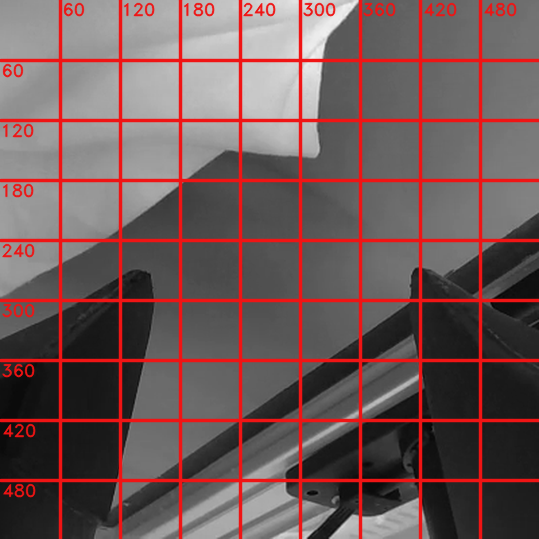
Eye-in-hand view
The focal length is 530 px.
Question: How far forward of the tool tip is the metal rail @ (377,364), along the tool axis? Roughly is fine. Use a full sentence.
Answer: Looking down the gripper's axis, the fingertips are behind the metal rail @ (377,364) by 2 centimetres.

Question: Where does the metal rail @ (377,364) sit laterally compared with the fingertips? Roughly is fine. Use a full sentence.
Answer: I need to move sideways to line up with the metal rail @ (377,364), and the move is 4 centimetres to the right.

